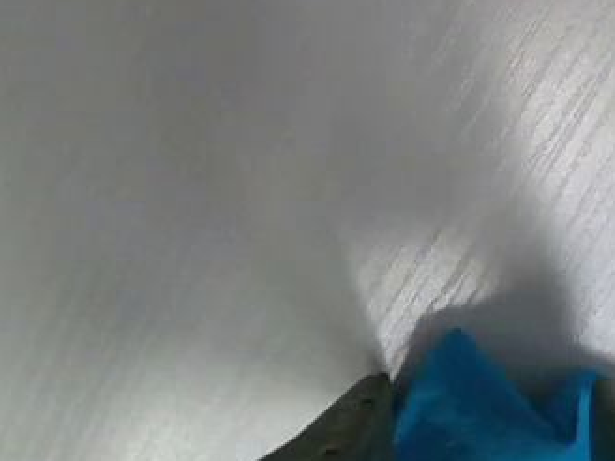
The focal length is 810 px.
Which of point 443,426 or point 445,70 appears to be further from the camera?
point 443,426

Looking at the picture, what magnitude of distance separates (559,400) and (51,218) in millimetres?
95

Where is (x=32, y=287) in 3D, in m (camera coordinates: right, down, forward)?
(-0.041, 0.009, 0.137)

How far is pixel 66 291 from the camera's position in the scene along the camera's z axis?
0.14 m

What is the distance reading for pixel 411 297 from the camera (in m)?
0.14

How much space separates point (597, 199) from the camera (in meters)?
0.13

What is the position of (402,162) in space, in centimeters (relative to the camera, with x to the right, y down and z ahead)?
(1.5, -1.1, 12.8)

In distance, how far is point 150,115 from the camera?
12.4cm

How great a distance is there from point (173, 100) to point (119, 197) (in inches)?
0.70

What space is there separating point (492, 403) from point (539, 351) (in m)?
0.01

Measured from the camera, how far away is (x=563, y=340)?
14.6 centimetres

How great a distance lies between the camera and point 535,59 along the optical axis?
4.69 inches

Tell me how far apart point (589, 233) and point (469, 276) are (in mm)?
22

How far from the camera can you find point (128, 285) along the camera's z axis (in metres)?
0.14

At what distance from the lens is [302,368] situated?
0.482 feet

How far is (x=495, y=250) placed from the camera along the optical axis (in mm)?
136

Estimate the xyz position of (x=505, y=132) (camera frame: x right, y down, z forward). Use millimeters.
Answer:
(31, -16, 125)

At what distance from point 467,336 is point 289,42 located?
0.06 metres

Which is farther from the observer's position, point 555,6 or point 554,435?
point 554,435

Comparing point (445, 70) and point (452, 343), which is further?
point (452, 343)
